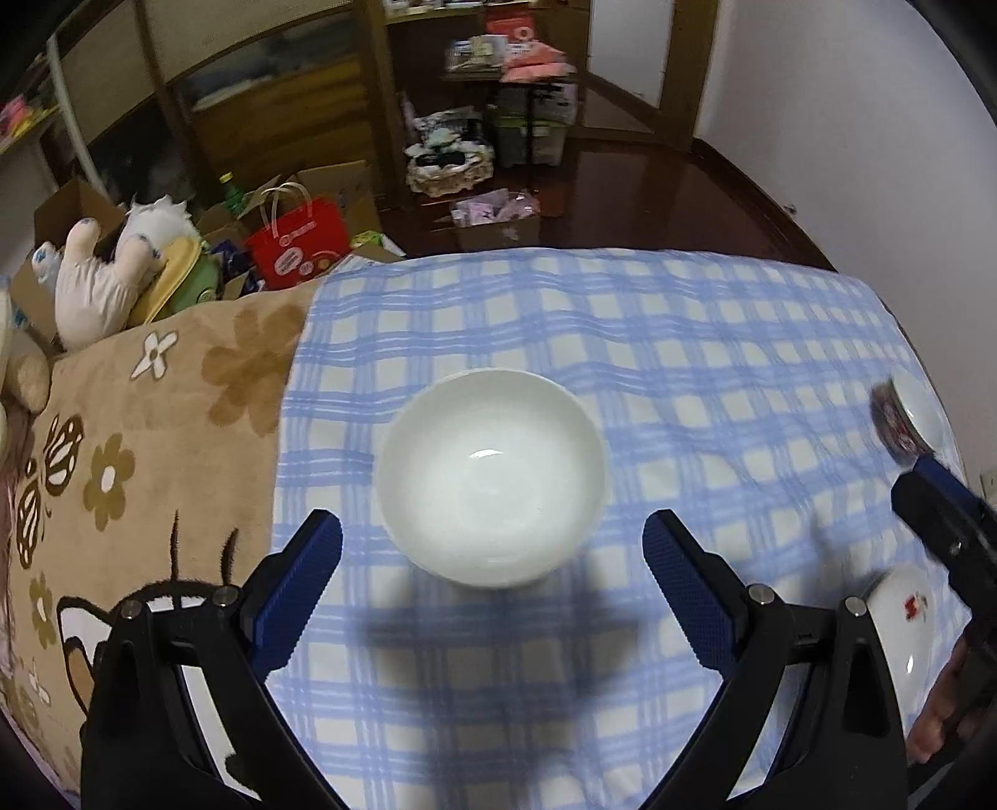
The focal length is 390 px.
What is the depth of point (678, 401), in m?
0.289
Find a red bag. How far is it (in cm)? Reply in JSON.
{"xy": [300, 240], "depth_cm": 74.7}
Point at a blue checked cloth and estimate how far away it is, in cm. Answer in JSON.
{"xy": [686, 349], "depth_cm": 31.6}
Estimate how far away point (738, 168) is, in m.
1.337
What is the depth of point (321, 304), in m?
0.356
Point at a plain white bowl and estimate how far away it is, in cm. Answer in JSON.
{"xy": [491, 493], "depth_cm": 26.4}
